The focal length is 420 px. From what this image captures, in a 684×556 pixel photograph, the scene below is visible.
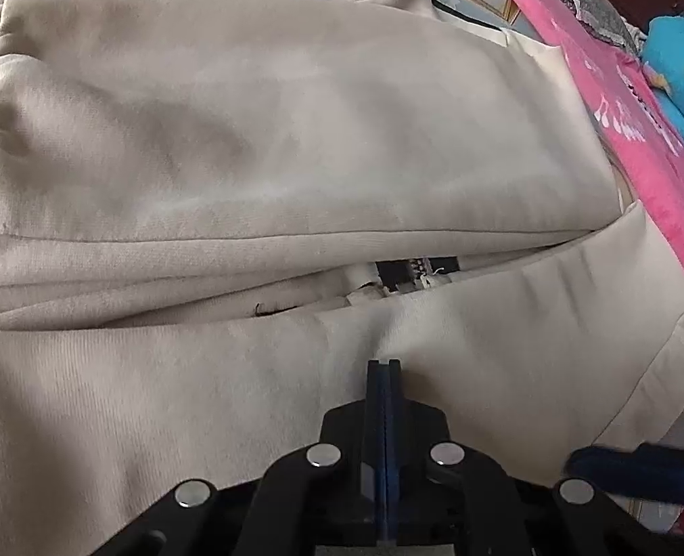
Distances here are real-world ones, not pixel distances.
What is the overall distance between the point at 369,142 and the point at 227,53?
76mm

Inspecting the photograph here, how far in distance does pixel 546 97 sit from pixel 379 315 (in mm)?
259

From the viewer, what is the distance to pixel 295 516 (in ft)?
0.203

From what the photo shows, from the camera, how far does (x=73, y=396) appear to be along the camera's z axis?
0.293ft

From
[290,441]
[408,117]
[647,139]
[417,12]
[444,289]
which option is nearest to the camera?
[290,441]

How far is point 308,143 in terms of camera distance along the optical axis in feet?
0.518

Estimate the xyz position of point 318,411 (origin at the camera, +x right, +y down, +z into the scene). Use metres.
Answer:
(-0.007, 0.037, 0.110)

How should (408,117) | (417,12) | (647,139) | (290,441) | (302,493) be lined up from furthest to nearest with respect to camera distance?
(647,139)
(417,12)
(408,117)
(290,441)
(302,493)

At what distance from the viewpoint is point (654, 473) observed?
0.091 metres

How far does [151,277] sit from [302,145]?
8.1 centimetres

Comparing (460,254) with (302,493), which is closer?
(302,493)

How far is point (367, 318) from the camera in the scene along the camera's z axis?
129 mm

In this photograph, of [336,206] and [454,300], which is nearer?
[336,206]

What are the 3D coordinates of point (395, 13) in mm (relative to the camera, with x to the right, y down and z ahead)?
(29, -161, 215)

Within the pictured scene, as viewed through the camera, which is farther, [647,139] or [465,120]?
[647,139]

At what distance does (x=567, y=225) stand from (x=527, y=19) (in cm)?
32.7

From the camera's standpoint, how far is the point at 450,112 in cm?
21.1

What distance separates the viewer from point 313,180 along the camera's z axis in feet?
0.474

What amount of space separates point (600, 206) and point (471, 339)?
6.01 inches

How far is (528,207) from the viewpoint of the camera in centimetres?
18.3

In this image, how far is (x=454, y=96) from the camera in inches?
8.65

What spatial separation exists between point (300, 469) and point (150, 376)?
0.053 m

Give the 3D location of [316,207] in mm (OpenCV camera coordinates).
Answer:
(-8, -22, 130)
